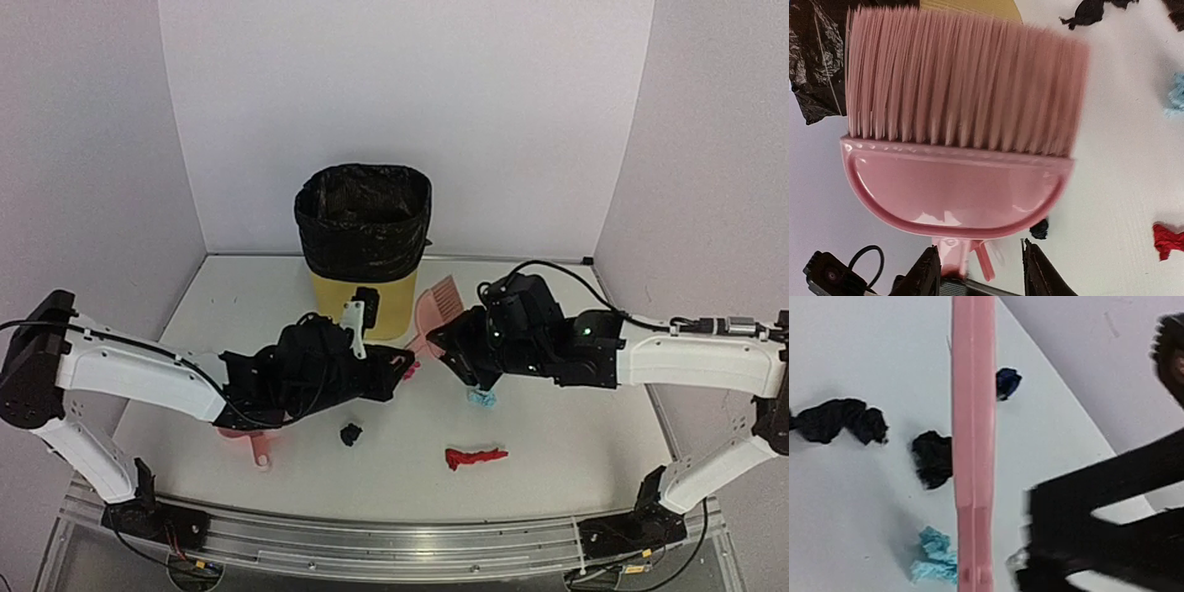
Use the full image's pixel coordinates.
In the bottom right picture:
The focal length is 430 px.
Q: Which of the surface at (1099, 551) and the surface at (804, 404) is the camera farther from?
A: the surface at (804, 404)
Q: As seen in the photo, which lies farther from the camera: the surface at (1045, 441) or the surface at (1109, 352)?
A: the surface at (1109, 352)
Q: Camera-to-surface at (1078, 347) range? Roughly is fine. Say it as you would aloud.
A: sixty-eight centimetres
Q: how far between the surface at (1099, 551) and the surface at (1109, 352)
Roughly is fine. Say it as you would aloud.
A: sixty centimetres
Q: How far into the scene is the surface at (1068, 352), counting from the camera? Roughly is fine. Say it as you would aloud.
A: sixty-nine centimetres
